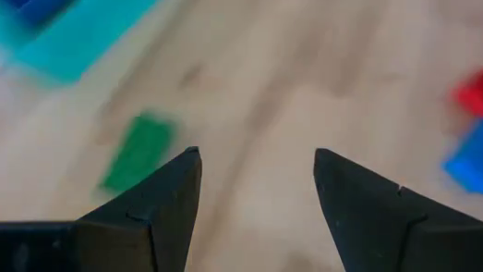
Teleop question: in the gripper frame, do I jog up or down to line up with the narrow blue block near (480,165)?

Down

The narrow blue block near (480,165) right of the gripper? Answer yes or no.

Yes

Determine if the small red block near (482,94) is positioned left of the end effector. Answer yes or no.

No

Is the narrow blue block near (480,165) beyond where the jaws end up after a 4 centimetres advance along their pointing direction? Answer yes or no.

Yes

